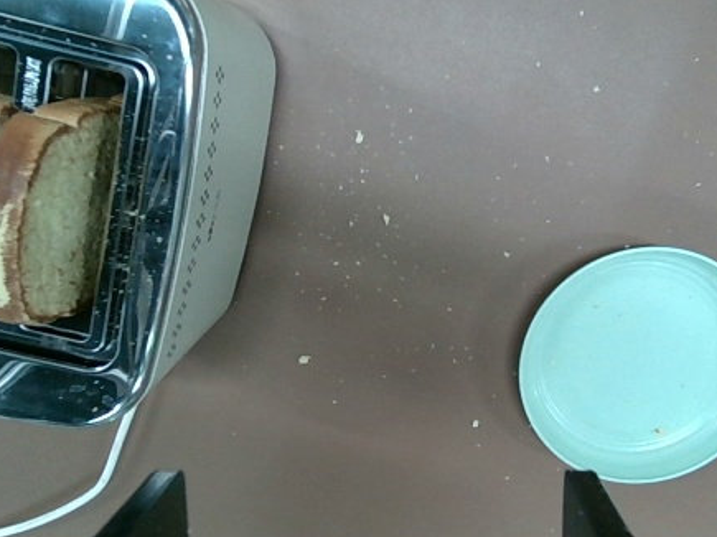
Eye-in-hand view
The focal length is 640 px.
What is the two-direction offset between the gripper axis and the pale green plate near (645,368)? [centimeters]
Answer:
right by 19.5 and down by 7.0
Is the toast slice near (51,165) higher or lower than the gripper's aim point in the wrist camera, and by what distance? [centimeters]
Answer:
up by 8.6
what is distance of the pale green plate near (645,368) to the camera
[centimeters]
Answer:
51.7
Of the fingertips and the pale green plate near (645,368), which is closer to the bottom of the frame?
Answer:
the fingertips
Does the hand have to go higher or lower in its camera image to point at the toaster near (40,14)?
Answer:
up
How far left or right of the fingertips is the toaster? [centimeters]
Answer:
left by 16.3
